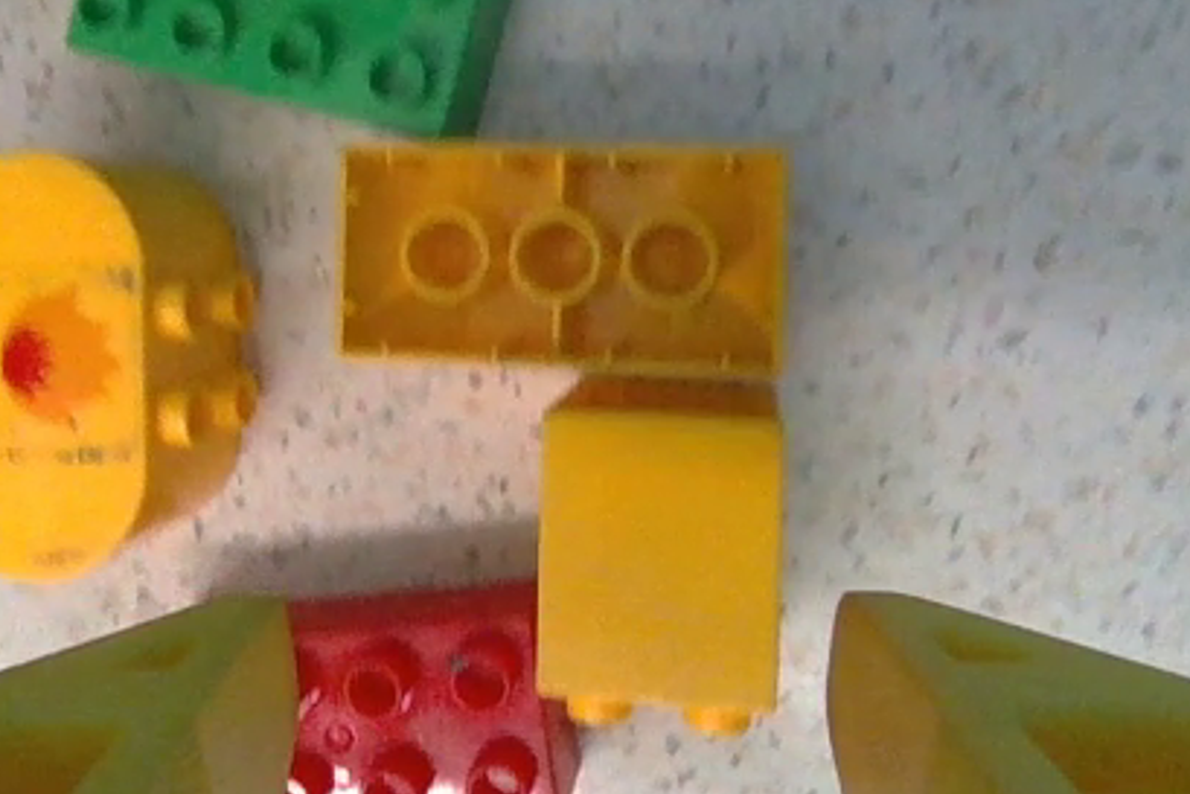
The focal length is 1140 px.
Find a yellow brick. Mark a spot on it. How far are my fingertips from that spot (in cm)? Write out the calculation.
Where the fingertips would meet: at (559, 652), depth ≈ 9.3 cm
Yellow brick: at (661, 524), depth ≈ 14.8 cm
Forward = object depth - fingertip depth = 14.8 - 9.3 = 5.5 cm
Right of the fingertips ≈ 1.4 cm
Down from the fingertips ≈ 0.4 cm
Total distance = √(forward² + right² + down²) = √(5.5² + 1.4² + 0.4²) = 5.7 cm
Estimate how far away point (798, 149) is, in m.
0.176
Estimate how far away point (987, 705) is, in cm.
7.0
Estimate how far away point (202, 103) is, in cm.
19.4
